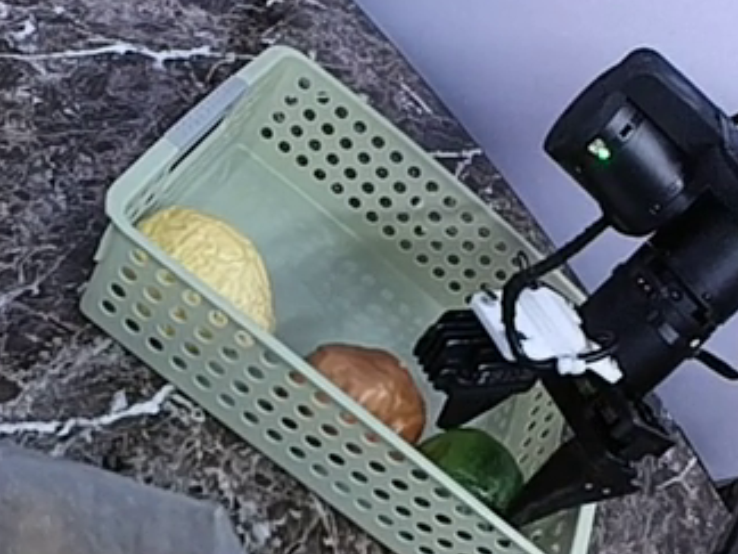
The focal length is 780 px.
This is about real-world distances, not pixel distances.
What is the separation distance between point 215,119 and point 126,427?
0.545 feet

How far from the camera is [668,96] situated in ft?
1.039

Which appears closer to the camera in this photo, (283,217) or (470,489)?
(470,489)

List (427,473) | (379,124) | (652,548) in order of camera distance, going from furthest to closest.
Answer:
(652,548) > (379,124) > (427,473)

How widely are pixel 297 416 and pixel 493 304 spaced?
4.17 inches

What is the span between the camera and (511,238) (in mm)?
504

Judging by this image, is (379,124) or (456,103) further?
(456,103)

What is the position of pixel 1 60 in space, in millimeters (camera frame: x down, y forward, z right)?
(-143, 446, -227)

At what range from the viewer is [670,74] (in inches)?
12.61

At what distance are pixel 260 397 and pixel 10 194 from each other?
181 millimetres

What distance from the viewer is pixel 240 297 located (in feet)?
1.195

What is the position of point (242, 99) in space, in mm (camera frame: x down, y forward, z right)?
(-102, 434, -70)

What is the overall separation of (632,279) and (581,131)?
0.262 ft

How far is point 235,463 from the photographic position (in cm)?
38.5

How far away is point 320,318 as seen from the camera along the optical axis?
0.475 metres

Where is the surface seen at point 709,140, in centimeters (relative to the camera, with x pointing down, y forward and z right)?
(-6.2, 31.8, 14.9)

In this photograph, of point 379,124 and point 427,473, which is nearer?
point 427,473

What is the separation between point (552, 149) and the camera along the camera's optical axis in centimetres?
34.9

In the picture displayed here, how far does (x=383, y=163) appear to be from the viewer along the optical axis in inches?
19.69

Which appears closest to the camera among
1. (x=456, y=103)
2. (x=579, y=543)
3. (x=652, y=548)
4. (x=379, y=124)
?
(x=579, y=543)

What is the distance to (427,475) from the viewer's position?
14.07 inches

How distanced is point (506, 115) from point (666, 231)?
436 mm

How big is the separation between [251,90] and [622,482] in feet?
0.960
